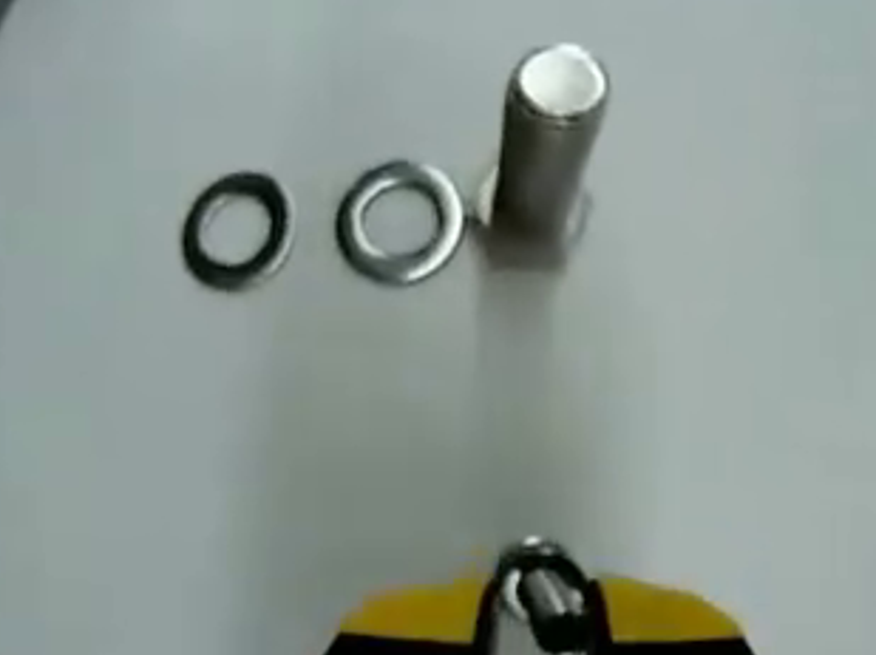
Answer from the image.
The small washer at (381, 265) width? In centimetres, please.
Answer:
3.5
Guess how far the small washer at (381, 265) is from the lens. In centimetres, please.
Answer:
15.7
